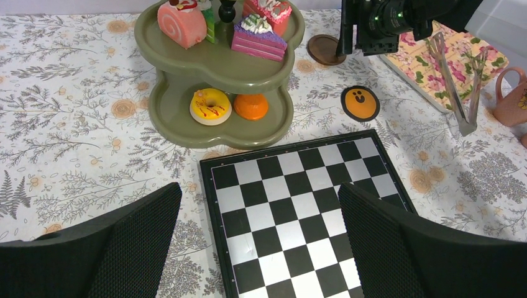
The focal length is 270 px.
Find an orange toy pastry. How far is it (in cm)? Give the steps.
Position in the image: (251, 105)
Endpoints: (233, 107), (268, 107)
Span in the image = 268 − 233 = 35 px
True span ≈ 6.0 cm
Distance = focal length × true span / span in the image = 270 × 6.0 / 35 = 46.3 cm
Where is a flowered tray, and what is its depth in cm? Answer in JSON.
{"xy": [412, 62], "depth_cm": 61.0}
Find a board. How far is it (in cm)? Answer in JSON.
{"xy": [271, 185], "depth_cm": 40.6}
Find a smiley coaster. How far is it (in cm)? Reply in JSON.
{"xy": [361, 105], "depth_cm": 53.2}
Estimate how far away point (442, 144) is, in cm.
52.2
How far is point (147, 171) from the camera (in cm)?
40.7
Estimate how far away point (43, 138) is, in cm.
40.5
